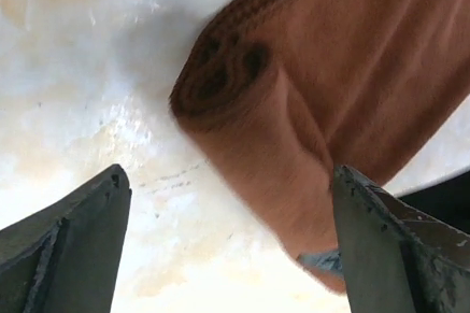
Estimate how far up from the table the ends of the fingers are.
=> The tips are 6.6 centimeters up.
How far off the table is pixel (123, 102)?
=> It's 0.0 centimeters up.
